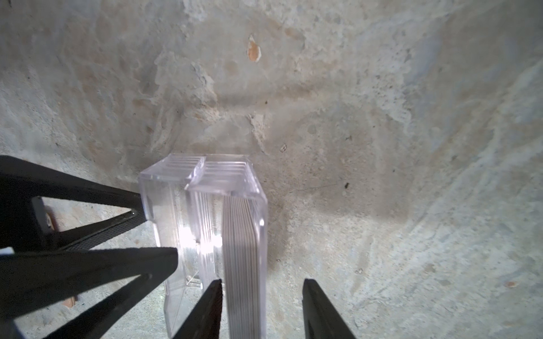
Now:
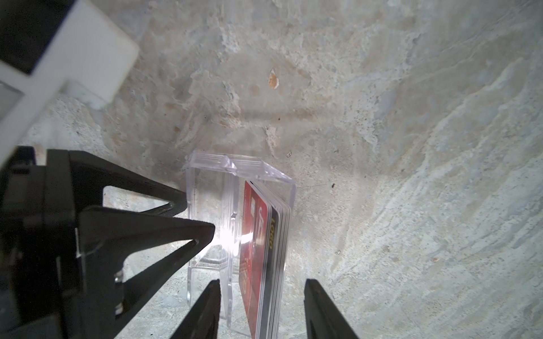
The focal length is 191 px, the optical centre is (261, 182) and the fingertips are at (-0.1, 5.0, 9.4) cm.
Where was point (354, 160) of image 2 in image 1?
[376, 148]
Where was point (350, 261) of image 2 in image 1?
[377, 283]
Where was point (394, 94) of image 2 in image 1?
[437, 41]
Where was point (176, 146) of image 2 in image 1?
[152, 149]
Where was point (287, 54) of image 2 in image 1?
[268, 10]
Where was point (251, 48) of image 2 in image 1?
[220, 11]
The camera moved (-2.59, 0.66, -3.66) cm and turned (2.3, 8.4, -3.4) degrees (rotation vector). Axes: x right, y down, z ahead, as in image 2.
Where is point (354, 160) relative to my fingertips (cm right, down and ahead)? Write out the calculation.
Match in image 1: (376, 148)
Lens distortion: small
Corrected for the turn = (376, 148) rotated by (-2.3, -8.4, 3.4) degrees = (342, 164)
Parallax in x = 342 - 354 = -12 px
Pixels from centre = 342 - 261 = 81 px
Depth = (focal length * move right - pixels from centre * move ahead) / parallax = (191 * (-2.59) - 81 * (-3.66)) / (-12) = (-494.69 - (-296.46)) / (-12) = -198.23 / (-12) = 16.5 cm
Right of the camera = (x - centre x) * depth / focal length = (354 - 261) * 16.5 / 191 = 8.0 cm
Down from the camera = (y - centre y) * depth / focal length = (160 - 182) * 16.5 / 191 = -1.9 cm
Offset = (right, down, depth) - fingertips = (8.0, -1.9, 16.5) - (-0.1, 5.0, 9.4) = (8.1, -6.9, 7.1) cm
Would the fingertips close on that exact spot? no
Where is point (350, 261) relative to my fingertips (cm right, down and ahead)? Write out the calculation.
Match in image 1: (377, 283)
Lens distortion: small
Corrected for the turn = (377, 283) rotated by (-2.3, -8.4, 3.4) degrees = (338, 291)
Parallax in y = 291 - 261 = 30 px
Pixels from centre = 291 - 182 = 109 px
Depth = (focal length * move down - pixels from centre * move ahead) / parallax = (191 * 0.66 - 109 * (-3.66)) / 30 = (126.06 - (-398.94)) / 30 = 525 / 30 = 17.5 cm
Right of the camera: about 8.2 cm
Down from the camera: about 6.8 cm
Offset = (right, down, depth) - fingertips = (8.2, 6.8, 17.5) - (-0.1, 5.0, 9.4) = (8.3, 1.8, 8.1) cm
Would the fingertips close on that exact spot? no
